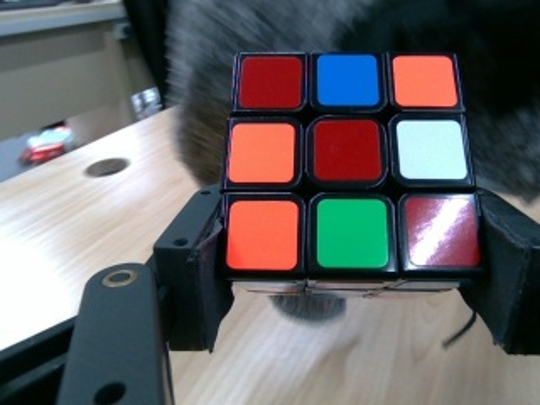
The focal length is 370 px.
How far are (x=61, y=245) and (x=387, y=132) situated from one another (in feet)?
1.061

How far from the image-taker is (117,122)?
1.845 meters

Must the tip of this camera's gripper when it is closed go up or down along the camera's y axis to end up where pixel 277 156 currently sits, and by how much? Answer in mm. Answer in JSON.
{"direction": "up", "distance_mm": 19}

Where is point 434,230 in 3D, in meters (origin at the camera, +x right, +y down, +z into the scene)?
(0.039, 0.007, 0.083)

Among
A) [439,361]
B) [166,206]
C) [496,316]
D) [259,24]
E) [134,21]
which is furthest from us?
[134,21]

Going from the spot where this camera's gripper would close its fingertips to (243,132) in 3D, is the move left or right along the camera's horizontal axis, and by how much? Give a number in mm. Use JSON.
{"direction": "left", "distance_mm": 27}

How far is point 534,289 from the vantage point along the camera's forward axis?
6.8 cm

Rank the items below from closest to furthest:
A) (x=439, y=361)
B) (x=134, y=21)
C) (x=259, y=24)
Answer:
(x=259, y=24)
(x=439, y=361)
(x=134, y=21)

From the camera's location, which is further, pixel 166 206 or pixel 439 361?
pixel 166 206

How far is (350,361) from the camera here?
0.212 m

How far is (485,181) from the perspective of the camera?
14.8 cm

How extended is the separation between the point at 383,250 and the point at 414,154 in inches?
1.01

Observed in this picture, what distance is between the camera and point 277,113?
96 millimetres

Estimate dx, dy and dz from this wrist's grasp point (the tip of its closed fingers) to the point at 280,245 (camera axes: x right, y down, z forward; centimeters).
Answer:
(-1.7, 0.3, -2.6)

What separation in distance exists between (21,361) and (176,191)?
1.099 ft

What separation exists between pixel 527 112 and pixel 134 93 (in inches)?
74.78

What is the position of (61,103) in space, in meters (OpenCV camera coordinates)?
(-0.854, -0.407, 1.585)

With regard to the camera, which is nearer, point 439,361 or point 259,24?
point 259,24

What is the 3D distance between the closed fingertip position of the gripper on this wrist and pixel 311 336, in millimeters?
140

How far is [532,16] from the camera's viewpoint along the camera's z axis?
11.3 centimetres

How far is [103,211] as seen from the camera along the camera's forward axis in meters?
0.372

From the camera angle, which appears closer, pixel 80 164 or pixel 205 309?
pixel 205 309

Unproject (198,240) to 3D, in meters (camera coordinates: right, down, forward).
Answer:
(-0.015, 0.008, 0.078)

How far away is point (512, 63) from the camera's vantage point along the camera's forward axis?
0.405 feet

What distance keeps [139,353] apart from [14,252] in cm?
33.7

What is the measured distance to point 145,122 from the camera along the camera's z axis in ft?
1.898
